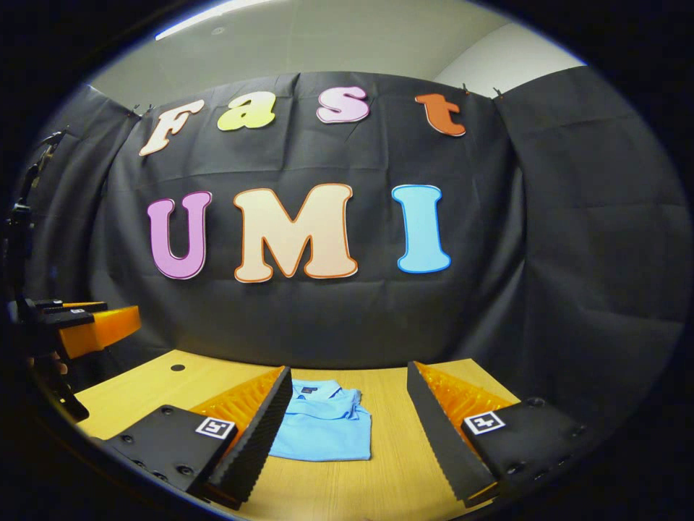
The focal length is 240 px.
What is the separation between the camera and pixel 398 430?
33.6cm

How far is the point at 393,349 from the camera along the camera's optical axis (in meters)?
0.656

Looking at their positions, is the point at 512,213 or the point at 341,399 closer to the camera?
the point at 341,399

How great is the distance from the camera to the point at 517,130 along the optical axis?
0.695 metres

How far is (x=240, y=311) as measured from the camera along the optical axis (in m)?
0.627

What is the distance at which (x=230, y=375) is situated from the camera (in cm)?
53.7

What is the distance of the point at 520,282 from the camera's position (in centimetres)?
68.1

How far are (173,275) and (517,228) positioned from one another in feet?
3.929

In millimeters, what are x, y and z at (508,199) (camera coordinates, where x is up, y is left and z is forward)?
(275, -627, 711)

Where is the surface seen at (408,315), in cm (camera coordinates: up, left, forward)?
(-18.3, -18.1, 65.3)

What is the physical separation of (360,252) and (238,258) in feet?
1.171

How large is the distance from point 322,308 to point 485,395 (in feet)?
1.897

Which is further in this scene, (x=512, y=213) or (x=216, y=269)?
(x=512, y=213)

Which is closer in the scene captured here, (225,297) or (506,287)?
(225,297)

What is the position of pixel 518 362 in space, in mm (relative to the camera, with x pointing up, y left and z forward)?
(-466, -701, 660)

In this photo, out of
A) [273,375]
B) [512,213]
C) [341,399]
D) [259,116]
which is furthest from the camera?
[512,213]

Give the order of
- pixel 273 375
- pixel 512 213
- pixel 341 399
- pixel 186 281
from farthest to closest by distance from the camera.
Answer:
1. pixel 512 213
2. pixel 186 281
3. pixel 341 399
4. pixel 273 375

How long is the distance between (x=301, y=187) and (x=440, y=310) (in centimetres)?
60.3

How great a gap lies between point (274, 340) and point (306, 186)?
53.4cm

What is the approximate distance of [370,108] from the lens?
2.317ft

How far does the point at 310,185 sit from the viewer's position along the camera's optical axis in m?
0.658

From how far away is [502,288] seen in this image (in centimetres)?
68.9

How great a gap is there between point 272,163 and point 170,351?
82.7 centimetres
